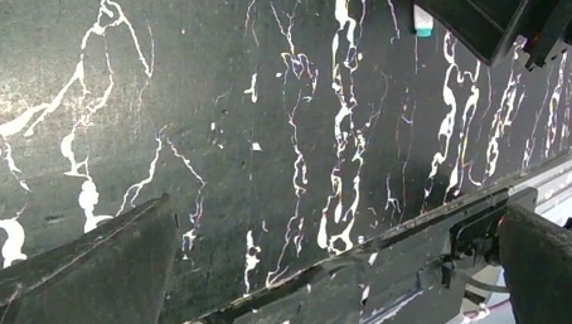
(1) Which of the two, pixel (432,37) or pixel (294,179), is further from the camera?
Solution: pixel (432,37)
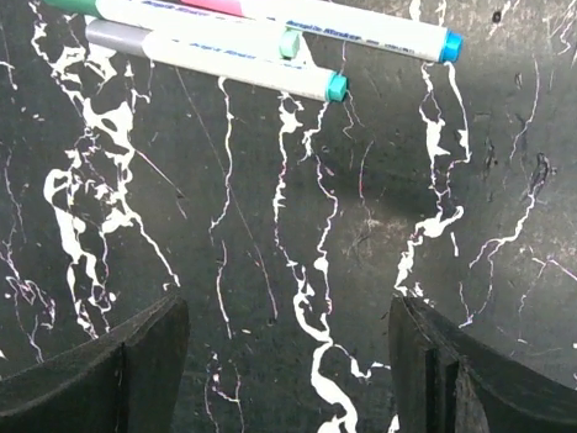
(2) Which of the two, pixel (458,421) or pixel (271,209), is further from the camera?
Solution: pixel (271,209)
